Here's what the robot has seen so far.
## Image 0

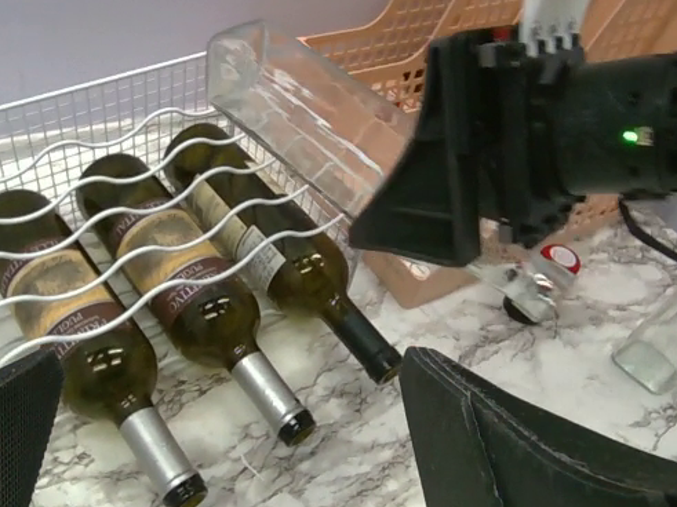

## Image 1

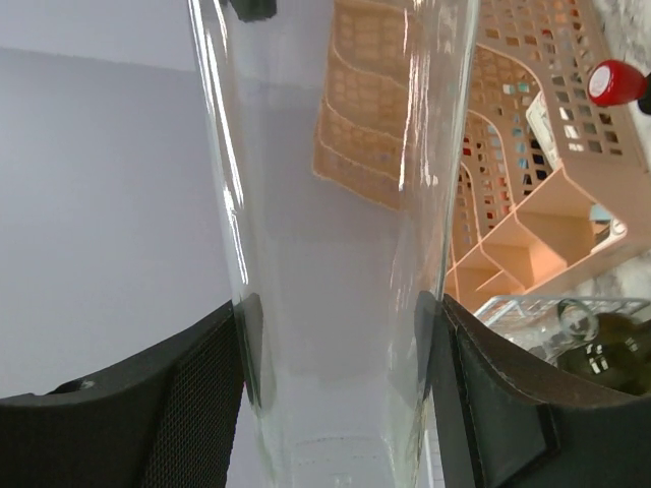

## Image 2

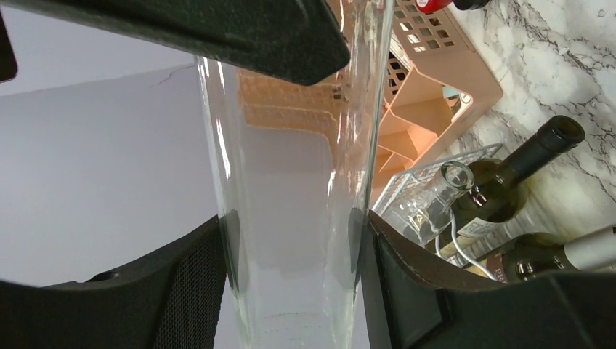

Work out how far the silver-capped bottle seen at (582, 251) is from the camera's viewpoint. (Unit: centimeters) 26.0
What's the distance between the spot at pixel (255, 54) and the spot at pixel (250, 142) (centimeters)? 2.9
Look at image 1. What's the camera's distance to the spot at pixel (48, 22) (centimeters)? 70.1
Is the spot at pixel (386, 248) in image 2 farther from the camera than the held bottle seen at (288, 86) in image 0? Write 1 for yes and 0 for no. 0
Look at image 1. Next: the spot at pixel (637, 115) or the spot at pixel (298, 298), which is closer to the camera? spot at pixel (298, 298)
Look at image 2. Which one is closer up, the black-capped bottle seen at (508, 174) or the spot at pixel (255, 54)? spot at pixel (255, 54)
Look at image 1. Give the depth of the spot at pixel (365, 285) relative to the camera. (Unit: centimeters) 10.2
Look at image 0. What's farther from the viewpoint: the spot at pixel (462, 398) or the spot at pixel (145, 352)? spot at pixel (145, 352)
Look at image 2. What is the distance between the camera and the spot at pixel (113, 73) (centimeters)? 69.0
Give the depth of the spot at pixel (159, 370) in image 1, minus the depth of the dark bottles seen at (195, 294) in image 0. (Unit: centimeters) -34.3
